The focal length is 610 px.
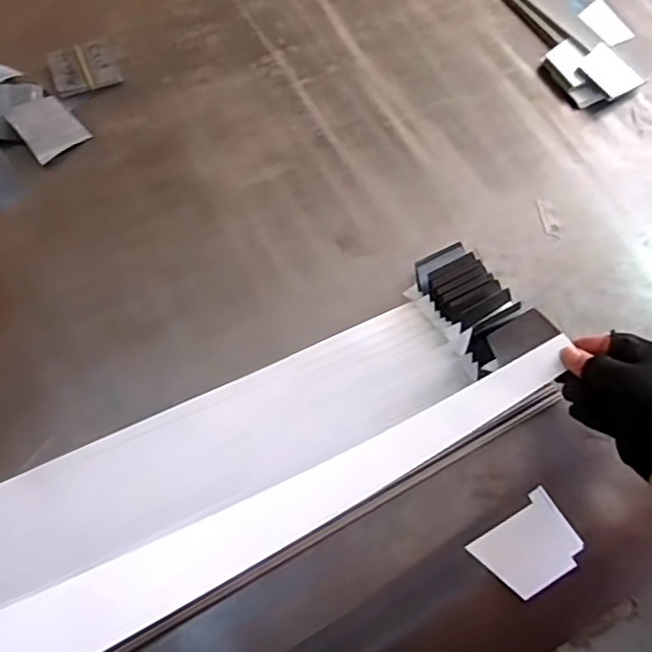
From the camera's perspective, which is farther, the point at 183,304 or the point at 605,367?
the point at 183,304

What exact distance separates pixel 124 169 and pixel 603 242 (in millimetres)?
524

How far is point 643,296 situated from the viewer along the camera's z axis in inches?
24.89

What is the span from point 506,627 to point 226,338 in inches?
13.93

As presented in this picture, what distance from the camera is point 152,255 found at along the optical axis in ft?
2.048

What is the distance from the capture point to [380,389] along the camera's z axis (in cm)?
54.4

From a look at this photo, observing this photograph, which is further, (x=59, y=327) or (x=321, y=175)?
(x=321, y=175)

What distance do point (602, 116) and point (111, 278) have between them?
0.586m

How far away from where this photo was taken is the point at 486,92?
72.1 centimetres

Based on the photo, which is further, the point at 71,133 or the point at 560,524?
the point at 71,133

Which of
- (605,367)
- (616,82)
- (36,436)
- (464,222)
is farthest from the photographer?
(616,82)

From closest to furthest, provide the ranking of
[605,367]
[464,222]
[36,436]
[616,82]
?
[605,367] → [36,436] → [464,222] → [616,82]

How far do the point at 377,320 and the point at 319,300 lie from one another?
62 mm

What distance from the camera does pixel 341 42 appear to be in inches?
29.07

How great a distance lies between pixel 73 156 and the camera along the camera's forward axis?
0.667 meters

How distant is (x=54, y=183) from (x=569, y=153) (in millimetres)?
572

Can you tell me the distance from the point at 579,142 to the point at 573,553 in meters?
0.450

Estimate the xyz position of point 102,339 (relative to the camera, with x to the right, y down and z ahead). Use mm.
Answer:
(-218, 13, 592)

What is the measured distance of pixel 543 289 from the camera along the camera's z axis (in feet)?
2.058

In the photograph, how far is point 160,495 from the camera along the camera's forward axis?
1.659 ft

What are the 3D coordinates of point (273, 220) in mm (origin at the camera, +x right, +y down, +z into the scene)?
(-55, -110, 636)

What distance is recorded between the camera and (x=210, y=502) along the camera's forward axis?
502 millimetres

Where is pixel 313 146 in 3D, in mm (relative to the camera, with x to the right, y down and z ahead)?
(-14, -201, 678)
